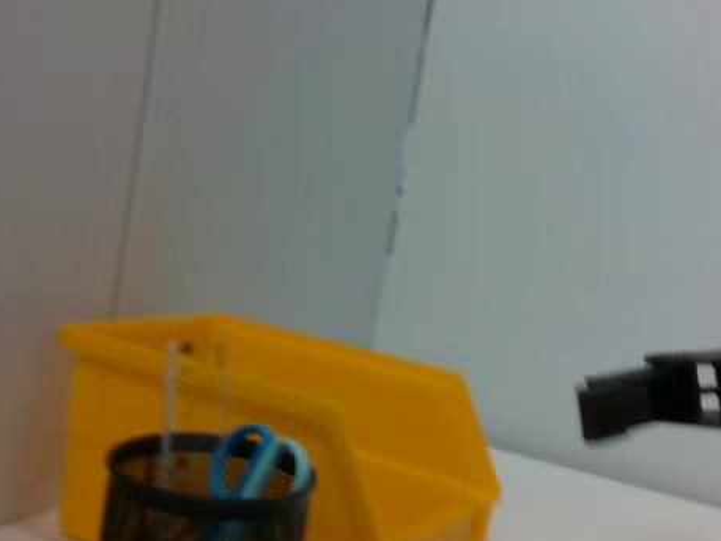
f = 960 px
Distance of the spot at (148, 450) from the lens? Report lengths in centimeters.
around 40.0cm
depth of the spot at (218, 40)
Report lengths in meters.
around 0.636m
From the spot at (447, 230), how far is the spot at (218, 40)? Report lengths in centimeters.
around 35.7cm
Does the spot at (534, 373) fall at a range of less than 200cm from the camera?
yes
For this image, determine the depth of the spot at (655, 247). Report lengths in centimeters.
around 84.0cm
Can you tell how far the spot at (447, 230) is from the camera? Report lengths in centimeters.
around 92.2cm
